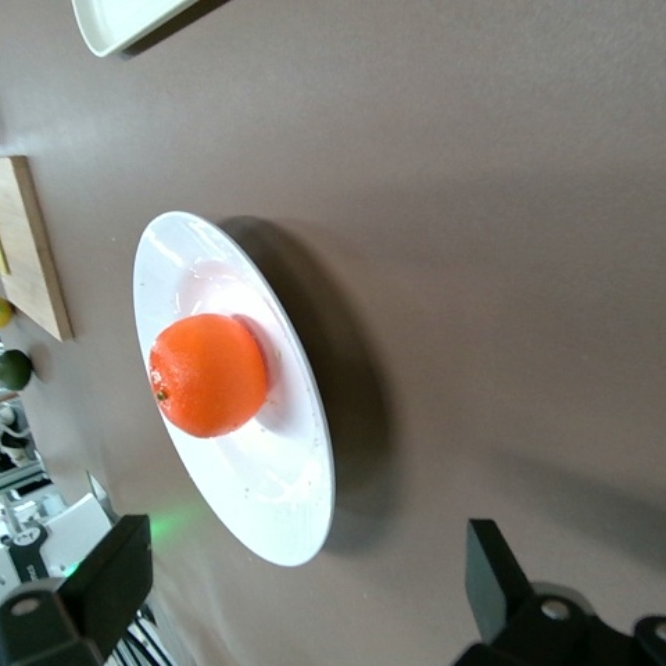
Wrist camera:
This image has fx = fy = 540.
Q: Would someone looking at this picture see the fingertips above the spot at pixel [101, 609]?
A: Yes.
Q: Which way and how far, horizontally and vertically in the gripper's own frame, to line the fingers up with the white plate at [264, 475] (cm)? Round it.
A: Go 4 centimetres left and 6 centimetres down.
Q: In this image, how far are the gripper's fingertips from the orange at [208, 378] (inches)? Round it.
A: About 6 inches.
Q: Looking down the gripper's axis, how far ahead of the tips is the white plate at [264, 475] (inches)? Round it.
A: Roughly 8 inches.
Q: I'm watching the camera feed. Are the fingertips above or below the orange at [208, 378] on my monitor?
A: The fingertips appear below the orange at [208, 378] in the picture.
